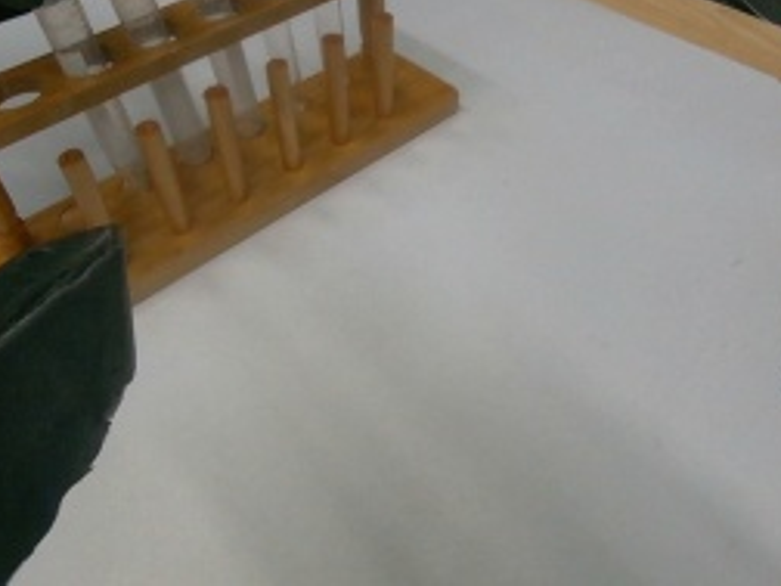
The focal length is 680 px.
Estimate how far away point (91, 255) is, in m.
0.076
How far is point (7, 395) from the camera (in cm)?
6.2
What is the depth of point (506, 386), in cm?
25.4
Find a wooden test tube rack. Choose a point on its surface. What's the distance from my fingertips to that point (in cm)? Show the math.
Where the fingertips would meet: at (442, 252), depth ≈ 11.2 cm
Wooden test tube rack: at (354, 110), depth ≈ 35.5 cm
Forward = object depth - fingertip depth = 35.5 - 11.2 = 24.3 cm
Right of the fingertips ≈ -2.7 cm
Down from the fingertips ≈ -6.1 cm
Total distance = √(forward² + right² + down²) = √(24.3² + (-2.7)² + (-6.1)²) = 25.2 cm
